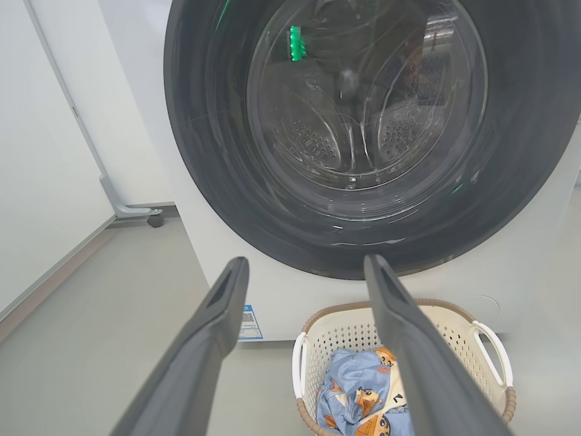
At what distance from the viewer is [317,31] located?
0.332m

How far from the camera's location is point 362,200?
0.431 m

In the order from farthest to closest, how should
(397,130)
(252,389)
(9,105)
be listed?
(9,105) → (252,389) → (397,130)

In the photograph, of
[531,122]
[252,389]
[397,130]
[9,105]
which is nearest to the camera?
[531,122]

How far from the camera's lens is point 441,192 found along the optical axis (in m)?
0.382

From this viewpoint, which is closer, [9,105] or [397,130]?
[397,130]

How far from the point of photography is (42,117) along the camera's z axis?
0.784 metres

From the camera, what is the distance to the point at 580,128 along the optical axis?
325 mm

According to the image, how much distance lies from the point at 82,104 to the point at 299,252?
2.814ft

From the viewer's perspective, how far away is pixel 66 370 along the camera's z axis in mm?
590

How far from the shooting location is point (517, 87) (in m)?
0.298

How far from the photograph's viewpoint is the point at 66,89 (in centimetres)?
84.9

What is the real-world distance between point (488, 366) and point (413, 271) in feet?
0.504

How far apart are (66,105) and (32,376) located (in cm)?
70.6

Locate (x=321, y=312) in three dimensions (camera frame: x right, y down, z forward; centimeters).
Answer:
(4.9, 14.9, 47.1)

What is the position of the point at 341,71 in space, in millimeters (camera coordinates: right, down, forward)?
(64, -185, 364)

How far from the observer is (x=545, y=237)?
40.5cm

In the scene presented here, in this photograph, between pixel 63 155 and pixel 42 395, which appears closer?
pixel 42 395

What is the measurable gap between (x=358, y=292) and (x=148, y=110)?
1.332 feet

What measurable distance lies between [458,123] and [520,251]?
0.220 m

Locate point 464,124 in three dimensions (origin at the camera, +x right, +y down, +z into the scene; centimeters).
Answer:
(21.6, -11.6, 35.5)

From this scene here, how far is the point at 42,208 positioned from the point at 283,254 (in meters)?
0.741

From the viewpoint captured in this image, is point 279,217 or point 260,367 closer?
point 279,217
